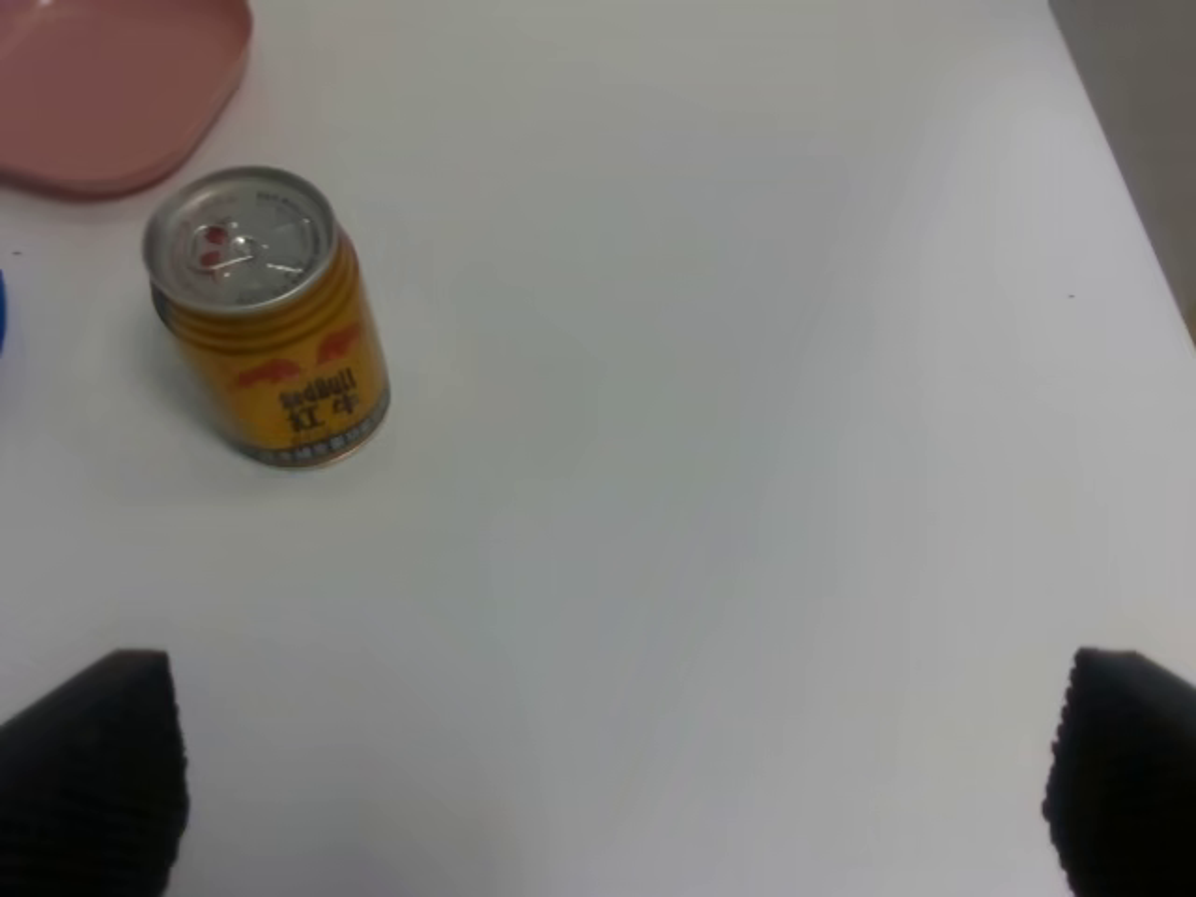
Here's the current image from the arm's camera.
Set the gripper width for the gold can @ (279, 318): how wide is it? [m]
Around 0.062 m, I'd say.
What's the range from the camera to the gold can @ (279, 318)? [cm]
The camera is 35.1 cm from the gold can @ (279, 318).
